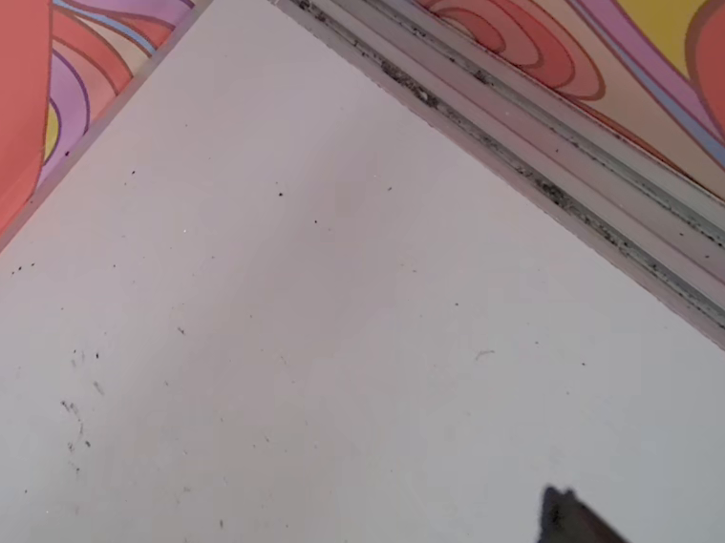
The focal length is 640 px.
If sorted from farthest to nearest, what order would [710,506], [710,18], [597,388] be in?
[597,388], [710,506], [710,18]

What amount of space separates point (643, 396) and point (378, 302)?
134mm

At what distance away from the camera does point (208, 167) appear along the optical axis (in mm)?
453

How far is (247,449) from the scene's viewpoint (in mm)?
394

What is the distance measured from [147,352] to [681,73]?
0.34 m

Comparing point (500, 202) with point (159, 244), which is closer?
point (500, 202)

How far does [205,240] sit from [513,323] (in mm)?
205

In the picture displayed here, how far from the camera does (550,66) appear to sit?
1.343 ft

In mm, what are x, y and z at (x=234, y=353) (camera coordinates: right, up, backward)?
(-85, -48, -412)

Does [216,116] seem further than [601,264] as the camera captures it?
Yes

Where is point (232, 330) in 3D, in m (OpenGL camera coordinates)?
(-0.087, -0.035, -0.416)

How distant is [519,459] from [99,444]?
0.26 meters

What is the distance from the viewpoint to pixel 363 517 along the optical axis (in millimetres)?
365

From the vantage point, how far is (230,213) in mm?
438

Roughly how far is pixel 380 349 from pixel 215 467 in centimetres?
12.1

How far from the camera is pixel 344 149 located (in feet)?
1.38

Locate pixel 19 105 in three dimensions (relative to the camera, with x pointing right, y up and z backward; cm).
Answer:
(-28.0, 12.5, -47.0)

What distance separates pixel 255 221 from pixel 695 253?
0.817ft

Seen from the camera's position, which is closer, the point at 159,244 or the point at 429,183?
the point at 429,183

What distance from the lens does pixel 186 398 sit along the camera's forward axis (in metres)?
0.41

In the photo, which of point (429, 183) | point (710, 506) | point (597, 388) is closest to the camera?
point (710, 506)

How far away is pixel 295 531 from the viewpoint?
37.4cm

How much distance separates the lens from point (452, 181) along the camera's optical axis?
39.3cm
